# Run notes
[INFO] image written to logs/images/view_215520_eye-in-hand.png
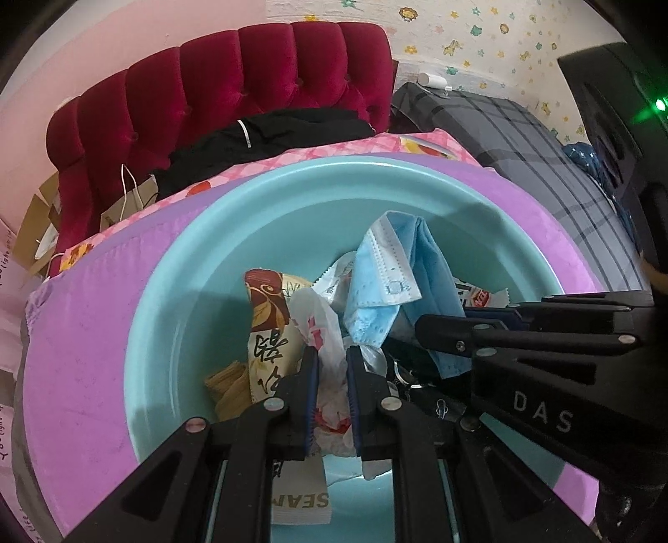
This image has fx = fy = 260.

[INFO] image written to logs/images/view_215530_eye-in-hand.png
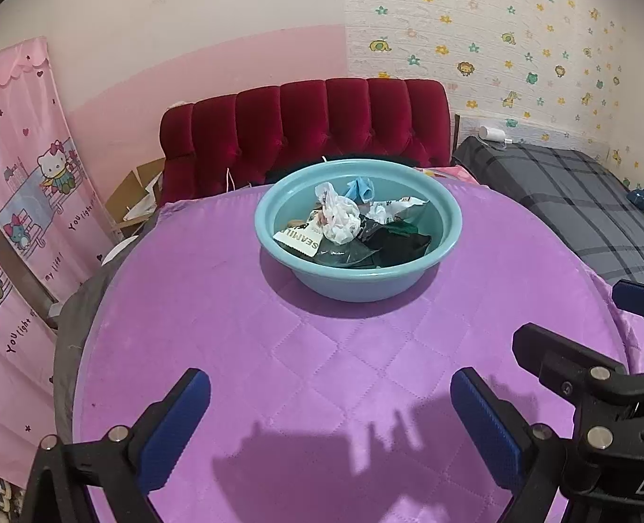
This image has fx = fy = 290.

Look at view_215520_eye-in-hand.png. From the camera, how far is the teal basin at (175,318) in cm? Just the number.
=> 11.8
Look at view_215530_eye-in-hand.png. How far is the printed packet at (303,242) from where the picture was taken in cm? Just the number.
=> 34.8
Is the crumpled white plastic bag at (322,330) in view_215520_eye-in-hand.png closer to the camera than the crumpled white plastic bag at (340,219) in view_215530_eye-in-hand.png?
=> yes
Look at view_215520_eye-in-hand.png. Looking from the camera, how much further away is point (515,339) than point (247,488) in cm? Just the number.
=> 3.7
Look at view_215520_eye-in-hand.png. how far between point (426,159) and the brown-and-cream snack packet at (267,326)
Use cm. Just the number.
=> 30.2
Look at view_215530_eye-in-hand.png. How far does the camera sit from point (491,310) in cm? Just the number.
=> 33.2
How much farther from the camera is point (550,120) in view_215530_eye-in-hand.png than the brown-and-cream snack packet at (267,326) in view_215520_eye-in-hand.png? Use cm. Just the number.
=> 103.8
